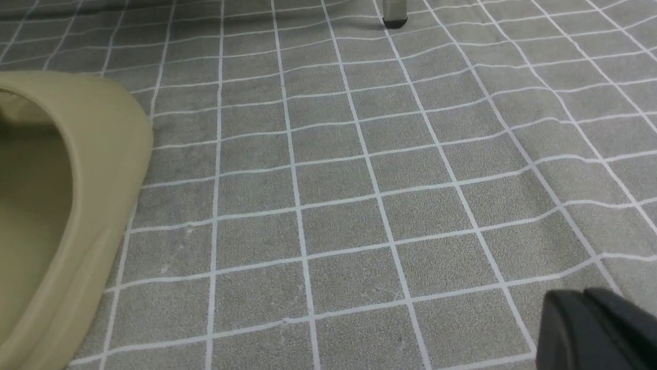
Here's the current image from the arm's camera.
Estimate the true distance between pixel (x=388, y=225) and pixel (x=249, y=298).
8.9 centimeters

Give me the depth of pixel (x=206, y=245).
31.5 centimeters

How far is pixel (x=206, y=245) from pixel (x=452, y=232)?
14.1 centimeters

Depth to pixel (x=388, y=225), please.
31.5 centimeters

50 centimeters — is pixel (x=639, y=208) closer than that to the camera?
yes

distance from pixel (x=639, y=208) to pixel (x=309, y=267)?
19.2 centimeters

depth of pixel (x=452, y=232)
30.7 centimeters

